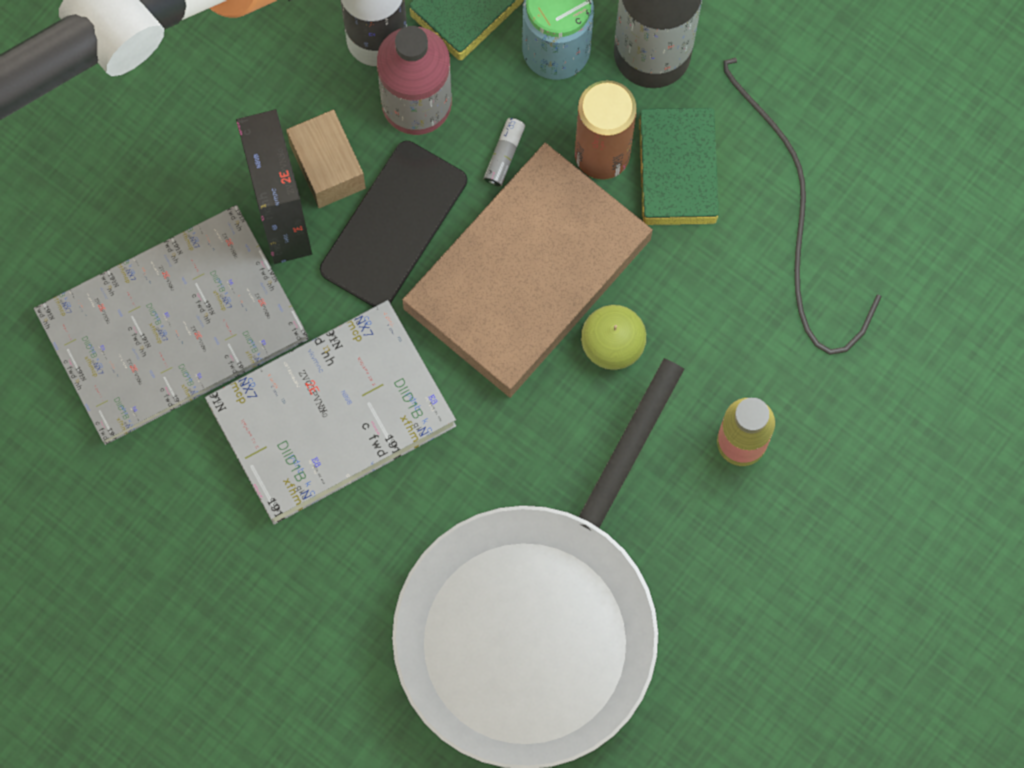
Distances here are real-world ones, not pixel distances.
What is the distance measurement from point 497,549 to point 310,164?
0.406m

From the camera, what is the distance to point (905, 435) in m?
2.511

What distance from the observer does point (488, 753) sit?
2401 millimetres

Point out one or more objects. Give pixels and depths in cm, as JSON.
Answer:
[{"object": "book", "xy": [331, 412], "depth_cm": 248.7}, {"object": "bottle", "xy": [414, 80], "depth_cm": 246.7}]

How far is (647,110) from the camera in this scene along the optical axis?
8.404 ft

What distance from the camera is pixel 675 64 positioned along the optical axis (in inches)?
100.32

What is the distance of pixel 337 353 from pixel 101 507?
0.262 m

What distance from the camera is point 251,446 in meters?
2.478

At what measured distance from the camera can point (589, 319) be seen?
8.185 ft

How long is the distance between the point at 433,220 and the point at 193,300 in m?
0.241

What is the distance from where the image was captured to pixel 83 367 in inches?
98.74

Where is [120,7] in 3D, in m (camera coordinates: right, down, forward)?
(-0.317, -0.305, 2.161)

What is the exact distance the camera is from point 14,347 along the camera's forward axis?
252.9cm

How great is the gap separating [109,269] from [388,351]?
0.930 ft

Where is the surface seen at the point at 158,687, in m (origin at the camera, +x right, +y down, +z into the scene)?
(-0.324, 0.278, 2.448)
